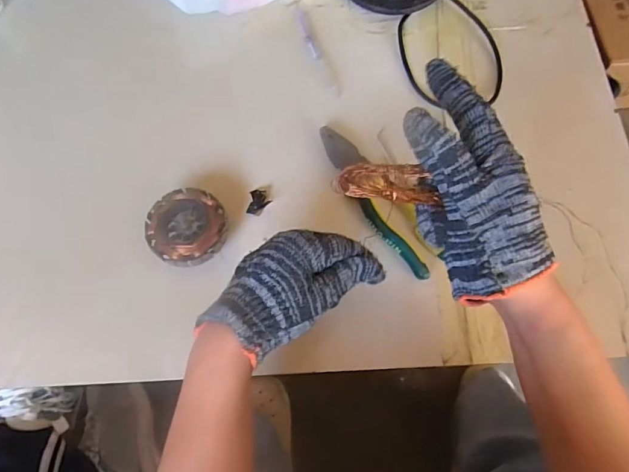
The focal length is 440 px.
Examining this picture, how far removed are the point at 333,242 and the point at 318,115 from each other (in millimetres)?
220

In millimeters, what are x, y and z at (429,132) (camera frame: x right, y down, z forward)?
(68, -61, 259)

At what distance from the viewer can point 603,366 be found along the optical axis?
10.75 inches

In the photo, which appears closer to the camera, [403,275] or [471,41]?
[403,275]

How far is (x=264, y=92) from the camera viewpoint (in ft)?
1.70

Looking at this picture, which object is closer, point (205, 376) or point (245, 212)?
point (205, 376)

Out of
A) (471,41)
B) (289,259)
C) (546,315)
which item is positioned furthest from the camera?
(471,41)

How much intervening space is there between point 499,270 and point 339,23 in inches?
16.27

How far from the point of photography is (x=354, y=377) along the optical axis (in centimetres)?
81.0

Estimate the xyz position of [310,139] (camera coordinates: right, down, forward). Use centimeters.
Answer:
(-0.4, -10.7, 49.0)

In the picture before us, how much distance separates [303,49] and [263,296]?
0.35m

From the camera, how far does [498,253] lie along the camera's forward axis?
25.9cm

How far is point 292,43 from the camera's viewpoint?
538 mm

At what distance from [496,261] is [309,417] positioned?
0.64 metres

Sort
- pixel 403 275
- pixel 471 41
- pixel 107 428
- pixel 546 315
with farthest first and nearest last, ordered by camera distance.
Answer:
pixel 107 428 → pixel 471 41 → pixel 403 275 → pixel 546 315

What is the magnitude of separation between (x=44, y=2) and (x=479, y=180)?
23.60 inches

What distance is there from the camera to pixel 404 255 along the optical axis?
44.2 centimetres

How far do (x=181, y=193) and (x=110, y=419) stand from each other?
449 millimetres

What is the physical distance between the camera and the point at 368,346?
429 mm

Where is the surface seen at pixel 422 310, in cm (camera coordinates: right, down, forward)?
(10.6, 7.3, 43.2)

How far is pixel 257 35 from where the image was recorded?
0.54m

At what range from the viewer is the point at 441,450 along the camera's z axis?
0.73 metres
